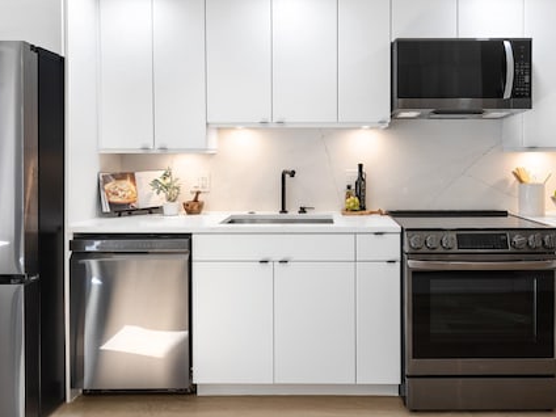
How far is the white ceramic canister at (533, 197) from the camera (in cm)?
318.0
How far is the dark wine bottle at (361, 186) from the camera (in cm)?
336.7
